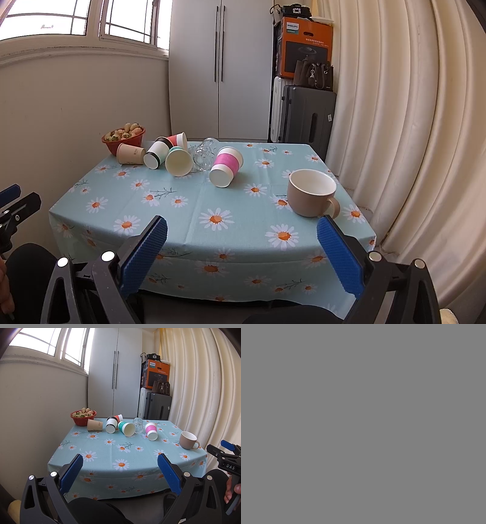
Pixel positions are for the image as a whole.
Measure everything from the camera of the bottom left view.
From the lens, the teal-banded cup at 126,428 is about 482 mm away.
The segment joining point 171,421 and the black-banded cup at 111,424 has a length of 1241 mm.
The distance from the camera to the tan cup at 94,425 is 504 mm.
